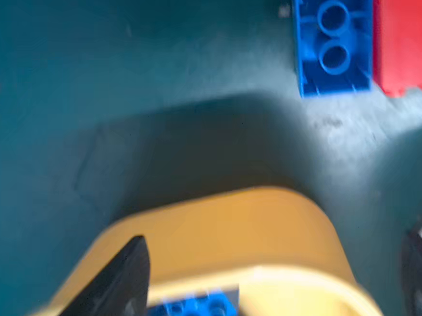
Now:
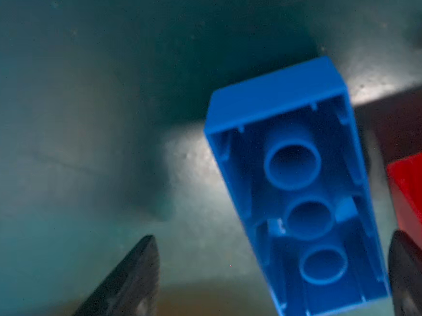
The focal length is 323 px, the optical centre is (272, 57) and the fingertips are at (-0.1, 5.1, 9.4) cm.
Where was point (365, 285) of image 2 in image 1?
[355, 76]
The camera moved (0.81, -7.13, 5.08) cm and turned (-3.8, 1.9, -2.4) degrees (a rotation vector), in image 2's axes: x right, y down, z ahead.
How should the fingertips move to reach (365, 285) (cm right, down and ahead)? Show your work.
In image 1: (355, 76)
Lens distortion: small
Corrected for the turn = (355, 76) rotated by (3.8, -1.9, 2.4) degrees = (343, 58)
Disparity in y = 58 - 285 = -227 px
Pixels from centre = 58 - 57 = 1 px
Depth = (focal length * move down - pixels from centre * move ahead) / disparity = (323 * (-7.13) - 1 * 5.08) / (-227) = (-2302.99 - 5.08) / (-227) = -2308.07 / (-227) = 10.2 cm
Right of the camera ~ 2.9 cm
Down from the camera ~ 6.7 cm
Offset = (right, down, depth) - fingertips = (2.9, 6.7, 10.2) - (-0.1, 5.1, 9.4) = (3.0, 1.6, 0.8) cm
Would the fingertips close on that exact spot? maybe
